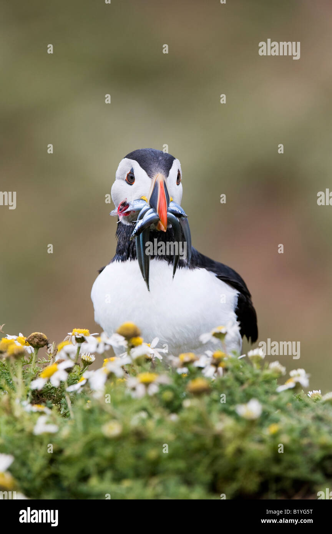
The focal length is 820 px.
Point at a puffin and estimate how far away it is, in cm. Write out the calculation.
Position in the image: (166, 267)
Endpoints: (122, 160), (201, 353)
Span in pixels = sqrt((201 - 122)^2 + (353 - 160)^2) = 209 px
Real span: about 17.0 cm
Distance = focal length * real span / span in pixels = 820 * 17.0 / 209 = 66.7 cm
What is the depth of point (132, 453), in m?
0.439
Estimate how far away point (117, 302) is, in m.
0.666
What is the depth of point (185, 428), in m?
0.439
